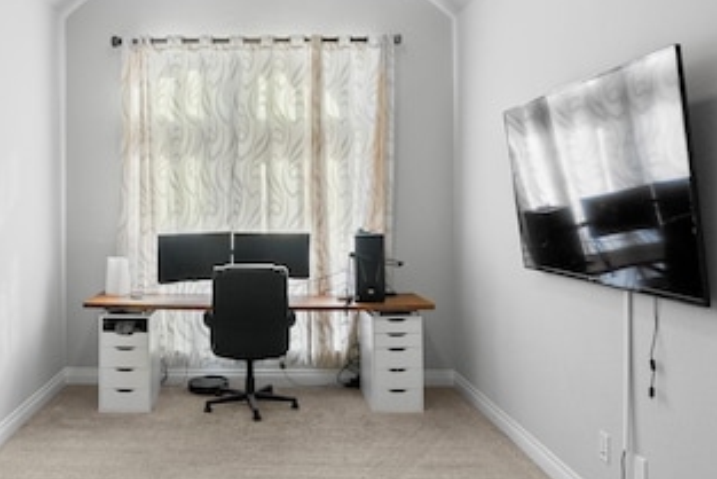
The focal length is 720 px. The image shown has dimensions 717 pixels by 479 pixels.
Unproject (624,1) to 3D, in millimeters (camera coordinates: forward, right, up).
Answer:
(2813, 978, 903)

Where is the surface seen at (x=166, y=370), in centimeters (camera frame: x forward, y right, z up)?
(500, -137, -91)

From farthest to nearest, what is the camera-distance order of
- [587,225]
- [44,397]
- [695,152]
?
[44,397], [587,225], [695,152]

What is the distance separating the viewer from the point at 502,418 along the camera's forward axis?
4.29 metres

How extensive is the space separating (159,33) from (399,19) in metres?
1.70

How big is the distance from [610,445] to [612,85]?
1.39 m

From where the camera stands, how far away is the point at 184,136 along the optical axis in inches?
190

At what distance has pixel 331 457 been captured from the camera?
12.3 feet

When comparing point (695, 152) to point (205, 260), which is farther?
point (205, 260)

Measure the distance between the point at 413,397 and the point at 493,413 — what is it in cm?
47

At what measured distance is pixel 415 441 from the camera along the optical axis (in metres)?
4.08

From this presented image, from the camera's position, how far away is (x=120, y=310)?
14.4 feet

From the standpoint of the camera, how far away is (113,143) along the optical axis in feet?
15.9

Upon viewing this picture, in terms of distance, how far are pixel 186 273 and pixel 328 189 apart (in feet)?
3.71

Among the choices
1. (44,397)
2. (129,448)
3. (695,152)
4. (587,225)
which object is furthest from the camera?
(44,397)

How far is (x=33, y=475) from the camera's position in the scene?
330 centimetres

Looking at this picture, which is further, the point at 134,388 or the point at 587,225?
the point at 134,388

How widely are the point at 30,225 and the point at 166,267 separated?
0.90 m

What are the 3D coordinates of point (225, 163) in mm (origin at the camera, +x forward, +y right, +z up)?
(4869, -930, 527)

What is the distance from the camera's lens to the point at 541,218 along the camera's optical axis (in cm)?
339

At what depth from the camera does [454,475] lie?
3600 mm

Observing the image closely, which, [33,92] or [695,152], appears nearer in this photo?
[695,152]

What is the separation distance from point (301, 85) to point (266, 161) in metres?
0.58
